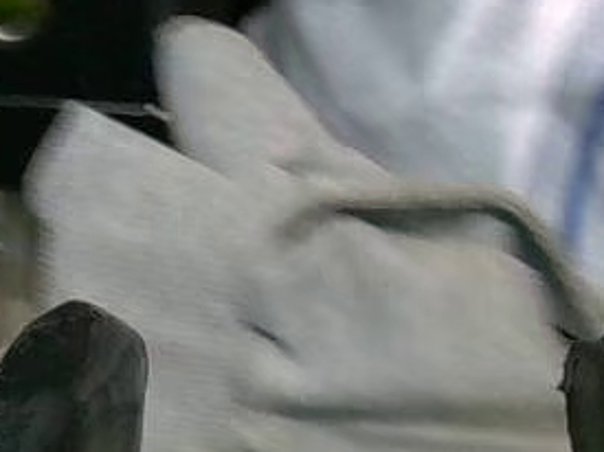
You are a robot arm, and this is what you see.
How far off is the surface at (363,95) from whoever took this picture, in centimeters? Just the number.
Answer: 30.3
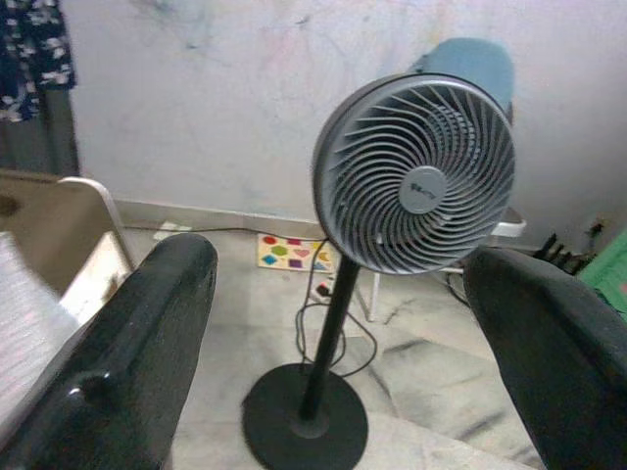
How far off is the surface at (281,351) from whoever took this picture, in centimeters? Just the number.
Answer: 104.3
